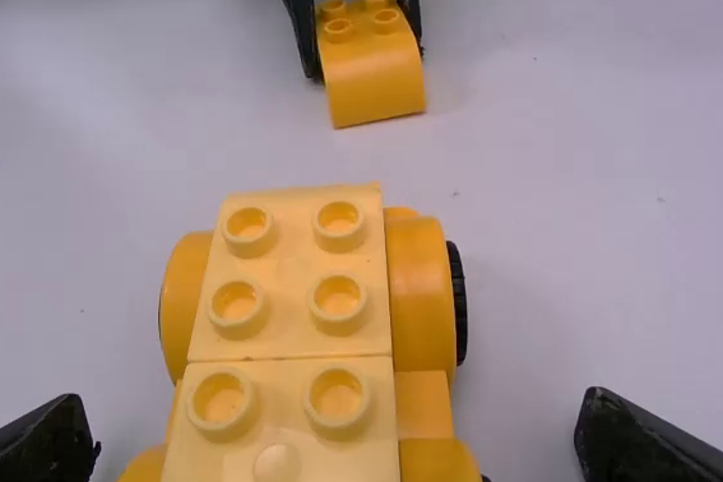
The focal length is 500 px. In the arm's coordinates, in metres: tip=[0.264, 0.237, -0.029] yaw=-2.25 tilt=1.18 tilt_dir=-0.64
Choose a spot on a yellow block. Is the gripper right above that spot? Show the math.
Yellow block: pixel (367, 42)
Going straight down, the gripper lands at: (334, 420)
Offset right in the picture: about 0.014 m
Offset up in the picture: about 0.120 m
Picture right, in the arm's axes = (cos(yaw), sin(yaw)) = (cos(-2.25), sin(-2.25)) = (-0.628, -0.778)
Picture up, in the arm's axes = (-sin(yaw), cos(yaw)) = (0.778, -0.628)
Move = offset right * picture right + offset up * picture up = 0.014 * (-0.628, -0.778) + 0.120 * (0.778, -0.628) = (0.085, -0.086) m
Target = tip + move = (0.264, 0.237) + (0.085, -0.086) = (0.349, 0.151) m
Length of the move = sqrt(0.085^2 + (-0.086)^2) = 0.121 m
Lined up (within 0.02 m)? 0.121 >= 0.02, so no
